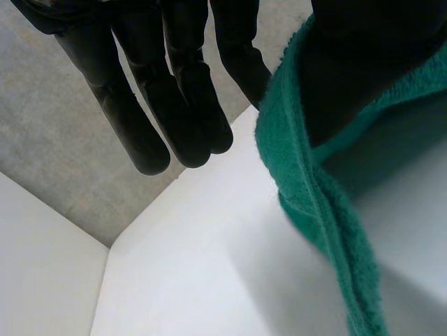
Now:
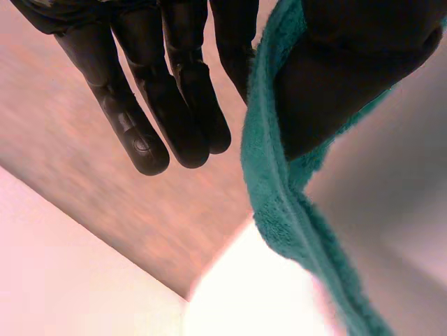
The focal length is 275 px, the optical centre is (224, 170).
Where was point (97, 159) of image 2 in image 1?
[24, 112]
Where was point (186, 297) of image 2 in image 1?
[111, 247]
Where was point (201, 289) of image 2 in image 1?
[125, 240]
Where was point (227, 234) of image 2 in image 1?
[153, 193]
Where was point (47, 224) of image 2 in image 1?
out of view
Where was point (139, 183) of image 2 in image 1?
[69, 139]
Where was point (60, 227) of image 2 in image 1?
out of view
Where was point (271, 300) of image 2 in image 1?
[176, 241]
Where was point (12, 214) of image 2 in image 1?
out of view
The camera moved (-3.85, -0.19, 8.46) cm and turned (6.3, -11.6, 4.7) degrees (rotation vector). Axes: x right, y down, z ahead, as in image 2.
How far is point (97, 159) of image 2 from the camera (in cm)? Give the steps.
Same point in image 1: (24, 112)
Lens distortion: small
Without the rotation = (24, 112) rotated by (-6.3, 11.6, -4.7) degrees = (99, 160)
Disparity in x = 99 - 97 = 2 px, too small to triangulate
Depth ≈ 60.5 cm
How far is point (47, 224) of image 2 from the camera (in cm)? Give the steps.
Same point in image 1: out of view, so can't triangulate
Depth ≈ 55.1 cm
